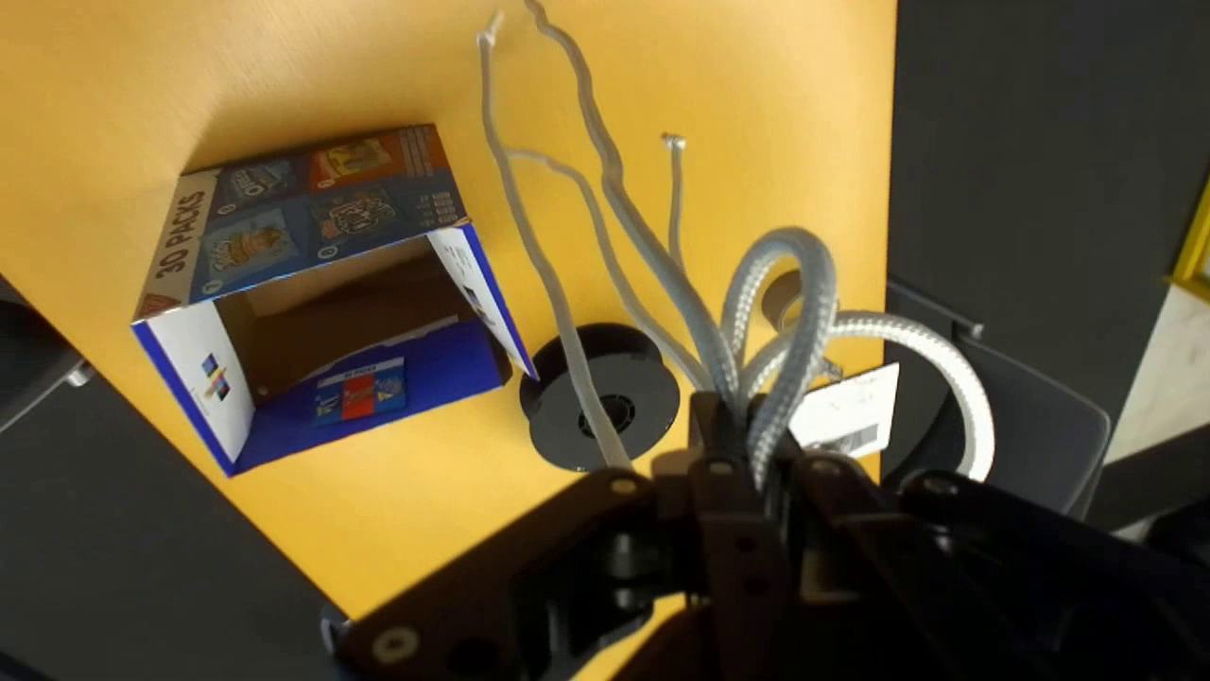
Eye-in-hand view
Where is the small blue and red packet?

It is lying inside the open cardboard box.

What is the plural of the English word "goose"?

Geese

How far does the box near [321, 208] lie from the point of view of this shot? Tell me briefly.

Estimated at 0.535 m.

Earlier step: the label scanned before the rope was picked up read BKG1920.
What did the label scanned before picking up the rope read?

BKG1920

the box near [321, 208] how wide
Tell me briefly.

Approximately 0.247 m.

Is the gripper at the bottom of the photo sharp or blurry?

Somewhat blurry and dark

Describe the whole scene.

A dark gripper holding a grey braided rope reaches over a yellow tabletop. On the table are an open snack box on its side, a black spool and a white card, with more lengths of rope above them. Dark chairs and a dark floor surround the table.

